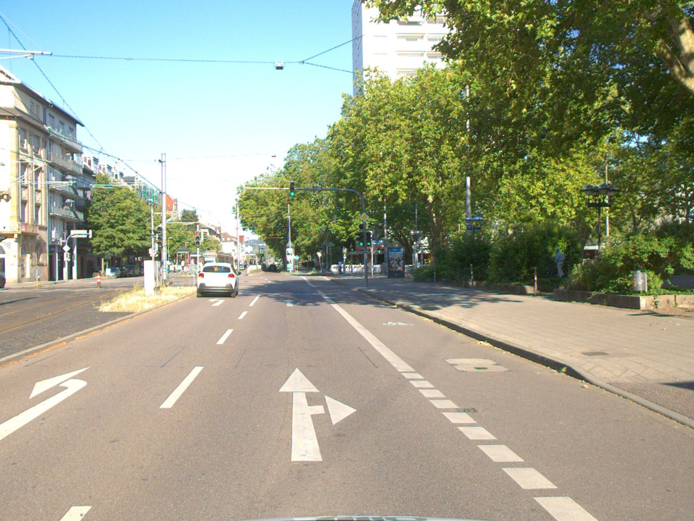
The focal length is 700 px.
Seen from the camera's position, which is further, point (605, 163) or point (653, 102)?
point (605, 163)

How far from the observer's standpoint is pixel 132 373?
1026 centimetres

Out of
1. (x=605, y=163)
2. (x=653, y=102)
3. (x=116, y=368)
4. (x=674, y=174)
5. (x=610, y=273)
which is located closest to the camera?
(x=116, y=368)

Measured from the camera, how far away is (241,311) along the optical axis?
78.7ft

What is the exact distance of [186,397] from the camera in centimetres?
835

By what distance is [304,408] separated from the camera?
7763 mm

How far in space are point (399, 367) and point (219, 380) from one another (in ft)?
9.67

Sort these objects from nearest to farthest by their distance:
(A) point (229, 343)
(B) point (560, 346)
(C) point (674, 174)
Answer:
(B) point (560, 346), (A) point (229, 343), (C) point (674, 174)

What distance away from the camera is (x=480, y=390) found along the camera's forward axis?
9139 mm

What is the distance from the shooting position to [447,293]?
32569mm

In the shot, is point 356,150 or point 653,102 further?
point 356,150

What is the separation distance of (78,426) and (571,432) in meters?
4.78

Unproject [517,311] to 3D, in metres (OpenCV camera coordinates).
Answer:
(4.88, 1.41, 20.20)

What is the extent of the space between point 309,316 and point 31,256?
57863 mm

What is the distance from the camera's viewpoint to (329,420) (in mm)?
7166

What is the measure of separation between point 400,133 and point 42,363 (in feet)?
146

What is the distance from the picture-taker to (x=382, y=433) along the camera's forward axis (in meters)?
6.71

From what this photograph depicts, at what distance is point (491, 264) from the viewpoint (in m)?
31.4

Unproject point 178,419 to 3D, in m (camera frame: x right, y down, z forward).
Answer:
(-1.72, 1.54, 7.09)

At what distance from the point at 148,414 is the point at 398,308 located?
18.8 metres

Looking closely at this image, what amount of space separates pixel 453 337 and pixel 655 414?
8204mm

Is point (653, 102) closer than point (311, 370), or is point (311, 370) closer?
point (311, 370)

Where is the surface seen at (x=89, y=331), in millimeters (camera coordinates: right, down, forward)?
(-5713, 1496, 15418)
